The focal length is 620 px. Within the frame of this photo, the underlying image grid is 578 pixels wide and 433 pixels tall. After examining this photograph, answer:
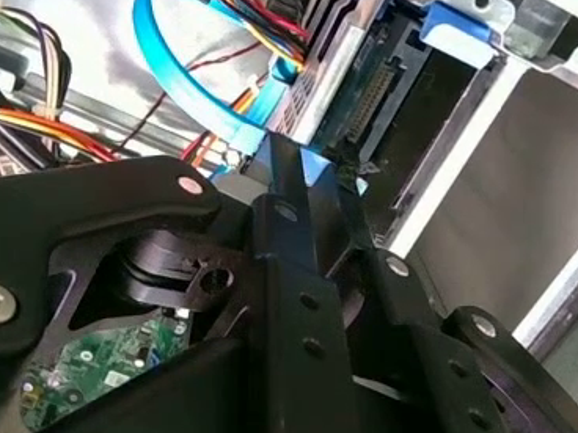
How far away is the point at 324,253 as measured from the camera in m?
0.138

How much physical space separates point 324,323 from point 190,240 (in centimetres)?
3.0

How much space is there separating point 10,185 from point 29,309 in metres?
0.025

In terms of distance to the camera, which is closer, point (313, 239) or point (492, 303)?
point (313, 239)

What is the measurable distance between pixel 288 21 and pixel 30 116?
9.4cm

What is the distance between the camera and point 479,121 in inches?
6.45

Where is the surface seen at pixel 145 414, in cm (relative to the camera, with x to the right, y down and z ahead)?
(-1.6, 2.2, 6.9)

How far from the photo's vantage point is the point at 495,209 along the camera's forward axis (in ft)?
0.844

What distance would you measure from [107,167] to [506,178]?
0.640ft

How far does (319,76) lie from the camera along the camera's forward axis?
17.3 cm

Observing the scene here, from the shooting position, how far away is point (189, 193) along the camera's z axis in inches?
4.28

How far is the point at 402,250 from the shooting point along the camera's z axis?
179 mm

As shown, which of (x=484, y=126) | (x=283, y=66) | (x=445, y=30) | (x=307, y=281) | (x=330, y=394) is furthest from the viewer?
(x=283, y=66)

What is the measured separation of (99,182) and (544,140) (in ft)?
0.628

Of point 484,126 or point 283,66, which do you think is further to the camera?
point 283,66

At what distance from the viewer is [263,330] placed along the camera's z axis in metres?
0.084

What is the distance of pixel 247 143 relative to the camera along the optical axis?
15.5cm

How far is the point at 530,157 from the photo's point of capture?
0.805 feet

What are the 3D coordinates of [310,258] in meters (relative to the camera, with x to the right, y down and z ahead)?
(0.004, 0.007, 0.108)

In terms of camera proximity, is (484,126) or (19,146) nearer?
(484,126)

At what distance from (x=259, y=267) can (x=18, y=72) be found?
248mm

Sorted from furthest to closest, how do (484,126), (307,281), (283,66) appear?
(283,66)
(484,126)
(307,281)

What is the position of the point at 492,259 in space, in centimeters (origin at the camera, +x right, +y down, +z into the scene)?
(7.9, 1.7, 24.6)
